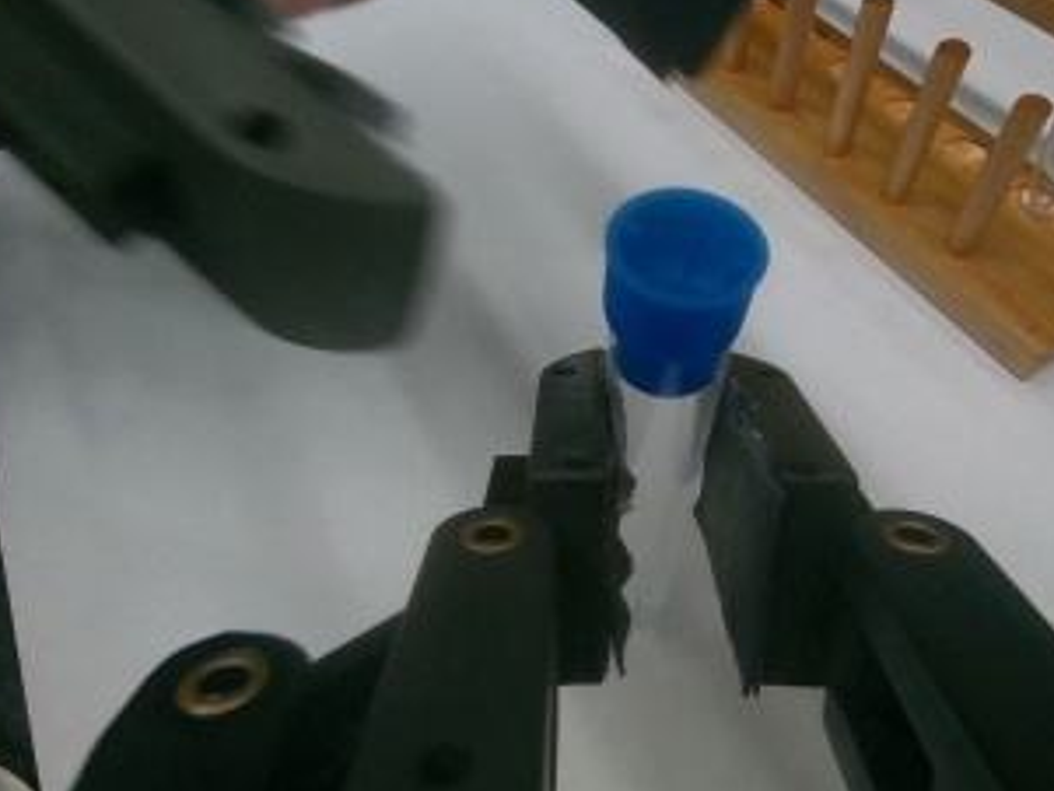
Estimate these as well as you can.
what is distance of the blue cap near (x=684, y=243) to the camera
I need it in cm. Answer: 6.7 cm
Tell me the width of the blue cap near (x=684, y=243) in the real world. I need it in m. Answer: 0.012 m
